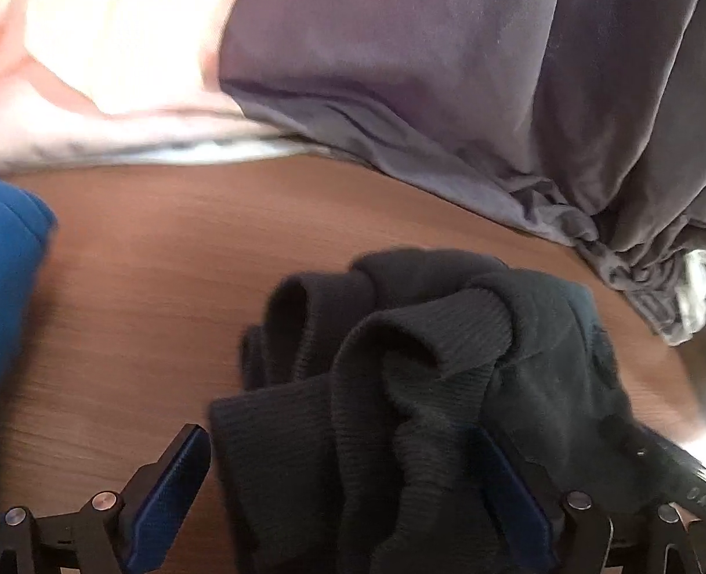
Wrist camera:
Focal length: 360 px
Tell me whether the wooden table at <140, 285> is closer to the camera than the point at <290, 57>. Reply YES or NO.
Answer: YES
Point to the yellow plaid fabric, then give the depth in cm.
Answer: I can't find the yellow plaid fabric in this picture.
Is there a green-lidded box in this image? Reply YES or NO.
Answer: NO
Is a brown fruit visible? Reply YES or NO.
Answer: NO
